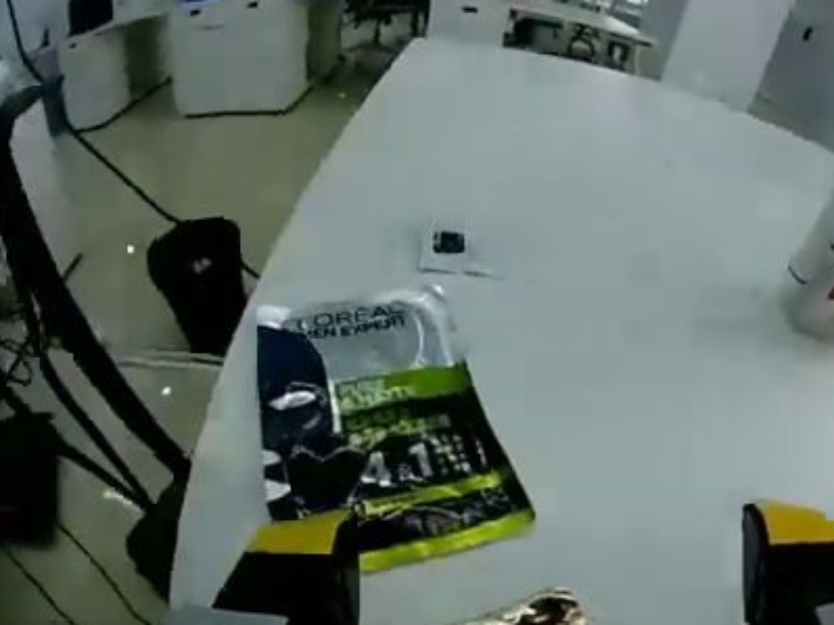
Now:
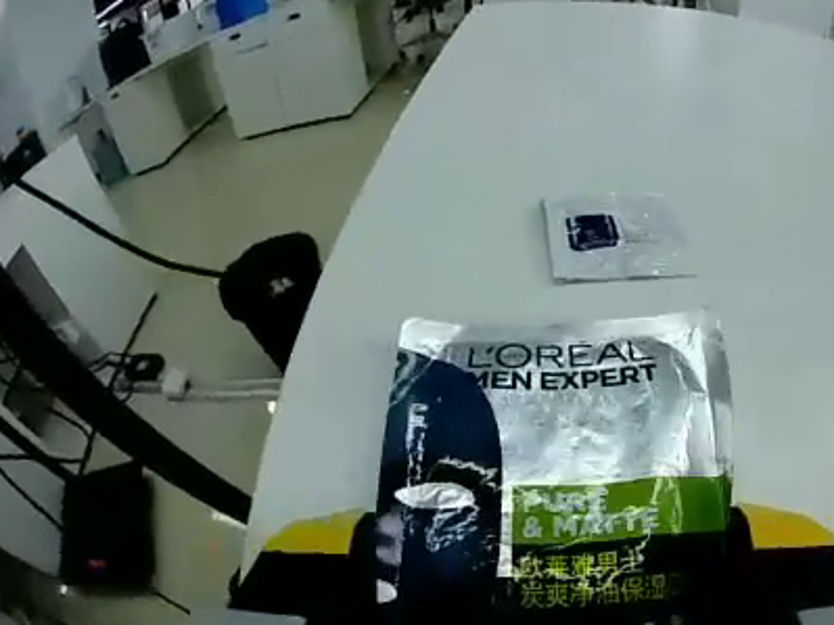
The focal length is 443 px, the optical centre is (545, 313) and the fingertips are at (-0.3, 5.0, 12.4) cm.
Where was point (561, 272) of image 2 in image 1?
[424, 265]
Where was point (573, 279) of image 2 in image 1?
[431, 269]
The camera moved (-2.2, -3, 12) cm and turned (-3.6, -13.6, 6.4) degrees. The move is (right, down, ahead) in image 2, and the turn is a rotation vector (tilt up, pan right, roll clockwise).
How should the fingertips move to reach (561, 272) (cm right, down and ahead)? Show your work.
Match in image 1: (424, 265)
Lens distortion: too large to triangulate
Depth by eye ≈ 18.2 cm
Right of the camera = (x - centre x) × depth / focal length = (561 - 545) × 18.2 / 443 = 0.7 cm
Down from the camera = (y - centre y) × depth / focal length = (272 - 313) × 18.2 / 443 = -1.7 cm
Offset = (right, down, depth) - fingertips = (0.7, -1.7, 18.2) - (-0.3, 5.0, 12.4) = (1.0, -6.7, 5.8) cm
Would closing now pinch that exact spot? no
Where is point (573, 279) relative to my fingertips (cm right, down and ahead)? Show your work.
Match in image 1: (431, 269)
Lens distortion: too large to triangulate
Depth by eye ≈ 18.0 cm
Right of the camera = (x - centre x) × depth / focal length = (573 - 545) × 18.0 / 443 = 1.1 cm
Down from the camera = (y - centre y) × depth / focal length = (279 - 313) × 18.0 / 443 = -1.4 cm
Offset = (right, down, depth) - fingertips = (1.1, -1.4, 18.0) - (-0.3, 5.0, 12.4) = (1.4, -6.4, 5.6) cm
Would closing now pinch that exact spot? no
